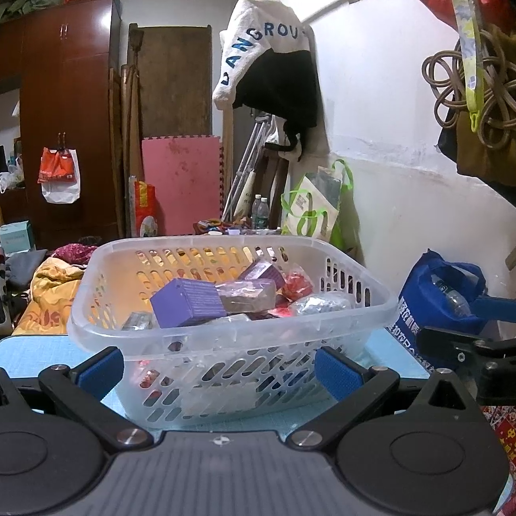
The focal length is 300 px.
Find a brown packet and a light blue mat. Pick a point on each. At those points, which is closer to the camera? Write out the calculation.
Brown packet: at (250, 298), depth ≈ 28.5 cm
Light blue mat: at (20, 353), depth ≈ 32.1 cm
Compare the depths: 28.5 < 32.1
Closer: brown packet
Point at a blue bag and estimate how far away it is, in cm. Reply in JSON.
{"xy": [445, 294], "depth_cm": 57.9}
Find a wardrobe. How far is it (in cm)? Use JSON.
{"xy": [54, 99], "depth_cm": 172.0}
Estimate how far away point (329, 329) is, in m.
0.210
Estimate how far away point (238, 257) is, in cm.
37.5
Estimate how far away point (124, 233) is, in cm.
246.9
